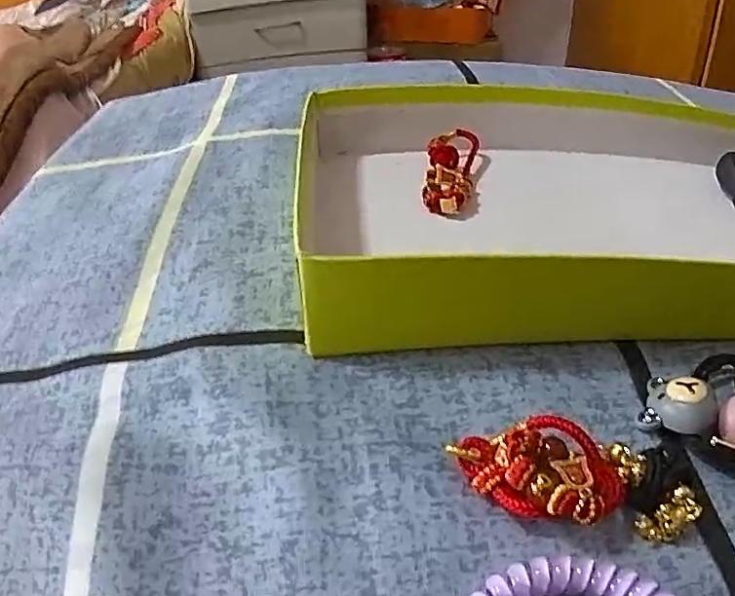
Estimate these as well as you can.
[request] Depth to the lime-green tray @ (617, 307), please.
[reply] 163 mm.
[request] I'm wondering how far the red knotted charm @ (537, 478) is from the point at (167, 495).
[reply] About 89 mm apart.
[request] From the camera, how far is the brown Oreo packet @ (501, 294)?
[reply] I can't see the brown Oreo packet here.
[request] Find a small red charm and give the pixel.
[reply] (449, 174)
